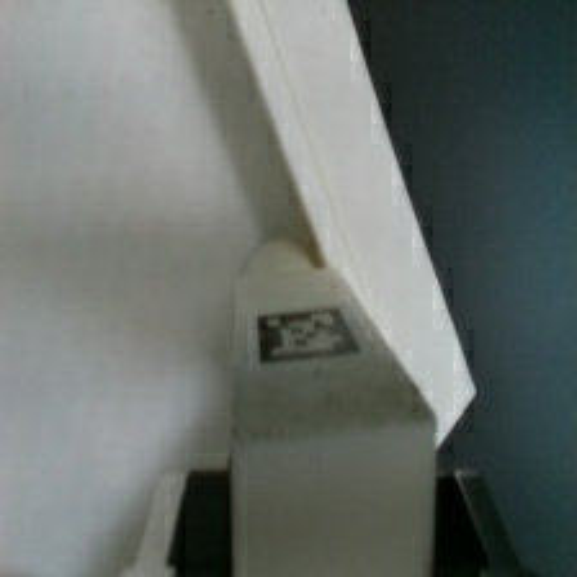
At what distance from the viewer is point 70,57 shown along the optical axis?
0.427 ft

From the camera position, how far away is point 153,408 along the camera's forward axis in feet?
0.49

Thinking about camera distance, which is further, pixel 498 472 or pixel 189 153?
pixel 498 472

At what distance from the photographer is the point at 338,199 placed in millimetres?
120

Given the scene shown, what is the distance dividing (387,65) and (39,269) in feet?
0.41

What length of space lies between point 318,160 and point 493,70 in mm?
80

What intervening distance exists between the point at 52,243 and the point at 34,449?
0.140 ft

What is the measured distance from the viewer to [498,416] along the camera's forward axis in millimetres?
171

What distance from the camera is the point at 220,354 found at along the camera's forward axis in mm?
149

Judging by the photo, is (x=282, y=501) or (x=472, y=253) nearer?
(x=282, y=501)

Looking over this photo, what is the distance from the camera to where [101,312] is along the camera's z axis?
0.14 meters

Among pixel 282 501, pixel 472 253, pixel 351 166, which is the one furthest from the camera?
pixel 472 253

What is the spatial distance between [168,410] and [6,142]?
72mm

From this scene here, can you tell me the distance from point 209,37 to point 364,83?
0.174 ft

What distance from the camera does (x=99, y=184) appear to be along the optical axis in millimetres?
136

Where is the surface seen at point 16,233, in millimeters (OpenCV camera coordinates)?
(-91, -9, 134)

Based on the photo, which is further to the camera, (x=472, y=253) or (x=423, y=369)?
(x=472, y=253)

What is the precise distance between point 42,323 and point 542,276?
18.9 centimetres

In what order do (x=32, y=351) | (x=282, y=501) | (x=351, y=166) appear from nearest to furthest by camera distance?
1. (x=282, y=501)
2. (x=351, y=166)
3. (x=32, y=351)

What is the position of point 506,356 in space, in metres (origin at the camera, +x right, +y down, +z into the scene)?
(0.088, 0.017, 0.168)

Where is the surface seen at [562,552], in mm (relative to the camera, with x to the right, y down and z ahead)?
(122, 69, 184)

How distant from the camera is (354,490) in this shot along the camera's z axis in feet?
0.21

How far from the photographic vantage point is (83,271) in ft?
0.46
